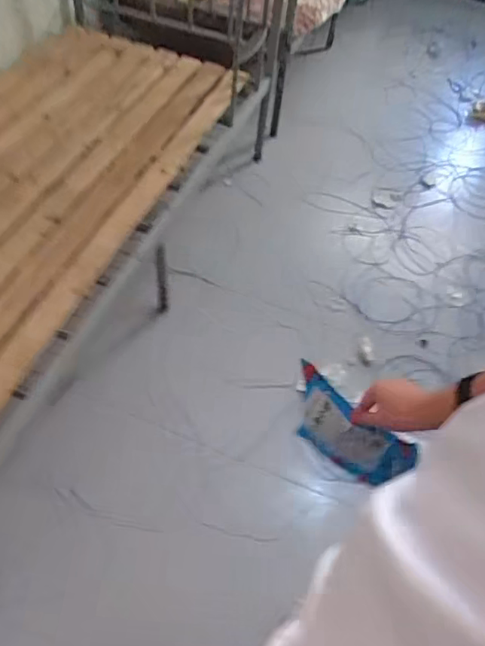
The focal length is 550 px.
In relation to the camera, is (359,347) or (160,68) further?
(160,68)

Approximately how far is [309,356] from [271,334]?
162 mm

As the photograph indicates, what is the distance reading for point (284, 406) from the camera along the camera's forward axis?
6.014 ft

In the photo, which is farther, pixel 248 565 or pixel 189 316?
pixel 189 316

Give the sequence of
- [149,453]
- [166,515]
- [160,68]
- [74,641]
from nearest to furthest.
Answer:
[74,641]
[166,515]
[149,453]
[160,68]

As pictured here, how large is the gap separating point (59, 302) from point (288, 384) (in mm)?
832

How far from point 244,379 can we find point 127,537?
67.3 cm

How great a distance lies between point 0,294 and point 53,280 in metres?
0.167

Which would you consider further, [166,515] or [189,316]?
[189,316]

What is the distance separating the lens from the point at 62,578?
1.377 meters

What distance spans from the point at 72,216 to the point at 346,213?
1284 millimetres

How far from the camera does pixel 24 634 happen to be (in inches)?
51.40

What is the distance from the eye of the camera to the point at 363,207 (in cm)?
255.8

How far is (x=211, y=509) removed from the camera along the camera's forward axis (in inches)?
61.98

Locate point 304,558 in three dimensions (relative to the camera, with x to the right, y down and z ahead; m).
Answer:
(0.166, 0.629, 1.473)

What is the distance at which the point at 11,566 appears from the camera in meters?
1.350

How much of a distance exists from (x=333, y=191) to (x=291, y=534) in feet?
5.384

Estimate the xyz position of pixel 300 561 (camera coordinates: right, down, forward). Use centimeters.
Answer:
(15.6, 63.7, 147.2)

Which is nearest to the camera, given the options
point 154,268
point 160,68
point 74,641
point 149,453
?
point 74,641

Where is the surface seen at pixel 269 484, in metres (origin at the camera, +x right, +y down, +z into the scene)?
(0.080, 0.486, 1.654)

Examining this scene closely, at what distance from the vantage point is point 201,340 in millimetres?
1922

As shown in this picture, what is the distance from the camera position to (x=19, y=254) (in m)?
1.588

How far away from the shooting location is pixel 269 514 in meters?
1.602
